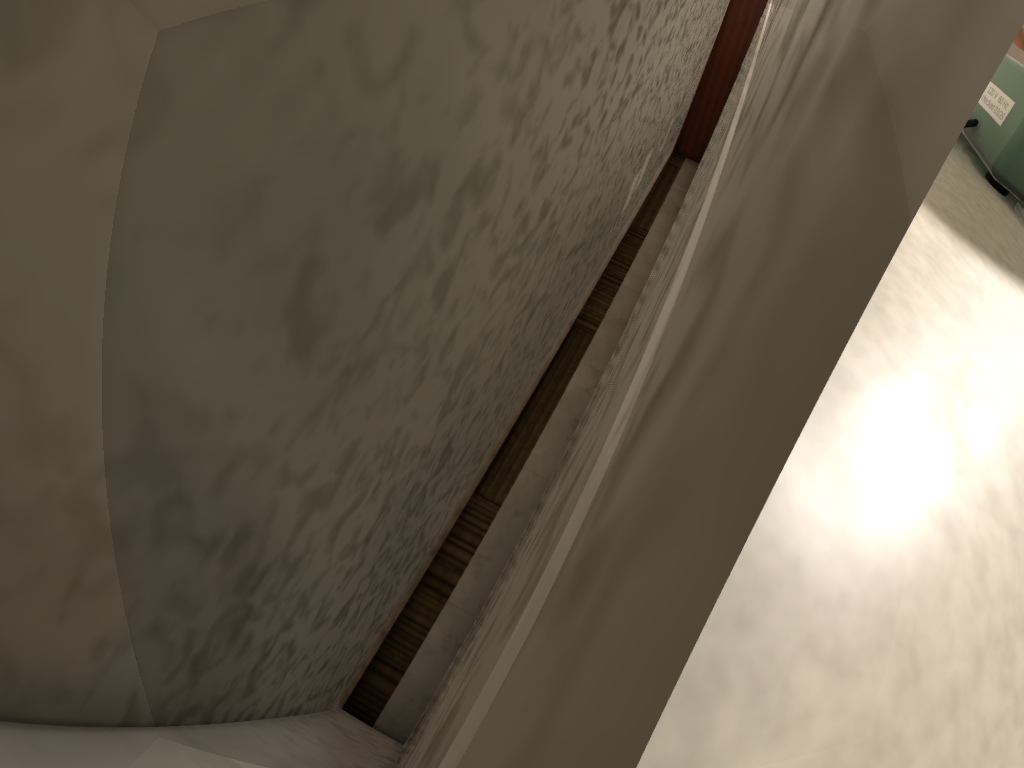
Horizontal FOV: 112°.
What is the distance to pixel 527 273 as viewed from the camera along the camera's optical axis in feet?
1.750

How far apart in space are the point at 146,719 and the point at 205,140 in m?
0.262

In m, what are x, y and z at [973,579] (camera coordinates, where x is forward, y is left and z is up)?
(0.072, -0.094, -0.040)

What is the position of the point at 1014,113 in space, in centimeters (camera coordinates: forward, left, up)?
(19.7, -33.4, 18.0)

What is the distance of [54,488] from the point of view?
4.02 inches

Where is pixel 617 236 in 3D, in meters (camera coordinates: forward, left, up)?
(1.299, -0.273, 0.382)

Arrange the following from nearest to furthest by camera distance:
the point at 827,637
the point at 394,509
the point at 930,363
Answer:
the point at 827,637, the point at 930,363, the point at 394,509

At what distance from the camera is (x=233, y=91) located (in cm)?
10.7

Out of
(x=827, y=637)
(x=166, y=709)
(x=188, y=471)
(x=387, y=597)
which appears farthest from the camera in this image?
(x=387, y=597)

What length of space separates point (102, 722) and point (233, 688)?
141 millimetres

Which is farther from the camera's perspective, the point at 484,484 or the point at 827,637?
the point at 484,484

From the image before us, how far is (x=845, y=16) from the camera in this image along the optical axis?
0.034m

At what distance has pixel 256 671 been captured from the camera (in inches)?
11.86

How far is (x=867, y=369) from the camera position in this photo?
0.322 feet

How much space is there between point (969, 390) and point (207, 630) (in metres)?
0.326

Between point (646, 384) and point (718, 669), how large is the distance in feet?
0.151

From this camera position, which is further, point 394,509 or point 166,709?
point 394,509

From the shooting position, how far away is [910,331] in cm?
11.0

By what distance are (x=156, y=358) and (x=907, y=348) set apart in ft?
0.670

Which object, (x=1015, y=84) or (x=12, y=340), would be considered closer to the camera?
(x=12, y=340)

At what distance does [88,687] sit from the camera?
13.2 centimetres

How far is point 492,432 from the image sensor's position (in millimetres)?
842

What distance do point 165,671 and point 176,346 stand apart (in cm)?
17.2
